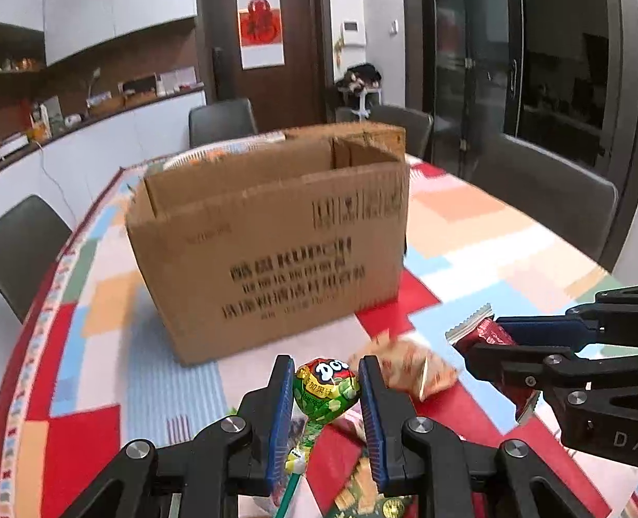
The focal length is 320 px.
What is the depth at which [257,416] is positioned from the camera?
0.084 metres

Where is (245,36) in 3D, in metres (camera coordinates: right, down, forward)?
(-0.559, -1.693, 1.946)

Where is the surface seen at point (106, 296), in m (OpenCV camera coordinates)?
(-0.297, 0.046, 0.373)

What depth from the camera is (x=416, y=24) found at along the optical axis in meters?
1.538

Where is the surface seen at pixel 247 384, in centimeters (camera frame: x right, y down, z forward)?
(-6.3, 10.7, 25.6)

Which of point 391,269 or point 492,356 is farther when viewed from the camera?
point 391,269

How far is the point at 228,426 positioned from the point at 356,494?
5.71 inches

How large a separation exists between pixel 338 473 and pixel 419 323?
0.170 meters

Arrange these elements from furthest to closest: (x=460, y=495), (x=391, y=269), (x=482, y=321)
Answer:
(x=391, y=269)
(x=482, y=321)
(x=460, y=495)

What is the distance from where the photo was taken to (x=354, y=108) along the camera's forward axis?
7.155 ft

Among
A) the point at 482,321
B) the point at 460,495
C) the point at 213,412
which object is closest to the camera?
the point at 460,495

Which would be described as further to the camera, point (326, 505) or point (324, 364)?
point (326, 505)

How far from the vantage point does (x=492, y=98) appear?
4.397 feet

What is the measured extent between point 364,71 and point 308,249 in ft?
7.649

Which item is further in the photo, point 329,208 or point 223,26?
point 223,26

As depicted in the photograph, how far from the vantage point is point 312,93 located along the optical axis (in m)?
2.374

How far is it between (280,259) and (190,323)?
9.1cm

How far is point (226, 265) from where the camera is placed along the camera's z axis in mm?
232

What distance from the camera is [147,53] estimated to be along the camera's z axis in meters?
1.604

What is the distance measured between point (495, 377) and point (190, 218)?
0.202m

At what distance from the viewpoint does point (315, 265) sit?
0.265 metres

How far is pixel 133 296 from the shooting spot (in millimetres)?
371

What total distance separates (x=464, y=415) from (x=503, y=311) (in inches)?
5.66
